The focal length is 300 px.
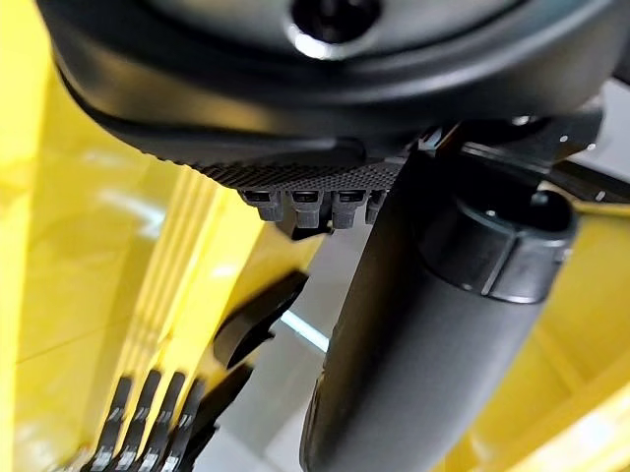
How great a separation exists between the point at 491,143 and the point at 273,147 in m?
0.043

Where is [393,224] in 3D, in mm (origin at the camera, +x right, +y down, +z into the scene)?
(14, -5, 64)

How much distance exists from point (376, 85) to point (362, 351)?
5.9 cm

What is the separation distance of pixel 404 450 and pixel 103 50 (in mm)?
109

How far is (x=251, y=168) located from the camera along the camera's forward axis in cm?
9.0

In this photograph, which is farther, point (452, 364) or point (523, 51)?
point (452, 364)

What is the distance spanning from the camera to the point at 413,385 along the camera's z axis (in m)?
0.069

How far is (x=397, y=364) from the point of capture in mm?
69

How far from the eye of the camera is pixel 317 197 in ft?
0.437

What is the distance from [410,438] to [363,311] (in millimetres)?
36

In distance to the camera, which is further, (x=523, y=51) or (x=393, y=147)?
(x=393, y=147)

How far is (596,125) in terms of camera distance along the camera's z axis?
0.054 m

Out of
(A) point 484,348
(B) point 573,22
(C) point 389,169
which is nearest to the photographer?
(B) point 573,22

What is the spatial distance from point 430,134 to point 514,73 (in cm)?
1.8

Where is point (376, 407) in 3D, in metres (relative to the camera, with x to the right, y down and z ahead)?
(0.012, 0.041, 0.076)

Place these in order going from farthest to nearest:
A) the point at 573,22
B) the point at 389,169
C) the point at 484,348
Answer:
the point at 389,169 > the point at 484,348 > the point at 573,22

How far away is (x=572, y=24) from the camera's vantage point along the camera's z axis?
0.038m

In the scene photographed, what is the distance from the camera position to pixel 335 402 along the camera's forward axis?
0.088 metres

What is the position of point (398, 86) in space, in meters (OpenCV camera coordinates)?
(0.011, -0.026, 0.048)

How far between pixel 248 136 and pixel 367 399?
0.069 meters

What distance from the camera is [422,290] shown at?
0.060 m

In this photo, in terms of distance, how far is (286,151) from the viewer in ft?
0.213
